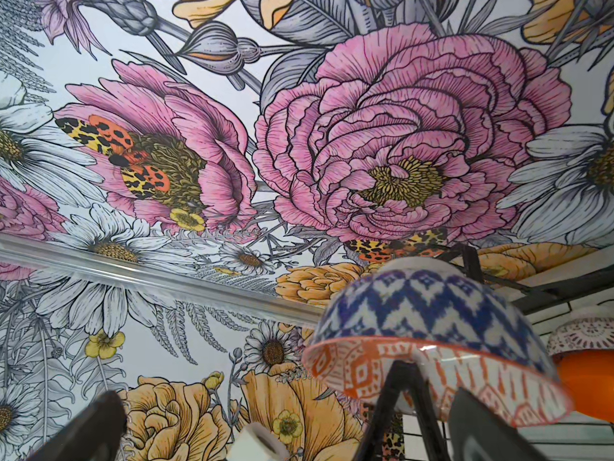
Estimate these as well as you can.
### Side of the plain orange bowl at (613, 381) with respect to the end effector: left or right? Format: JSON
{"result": "right"}

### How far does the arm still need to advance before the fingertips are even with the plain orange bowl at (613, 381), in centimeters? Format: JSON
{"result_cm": 15.6}

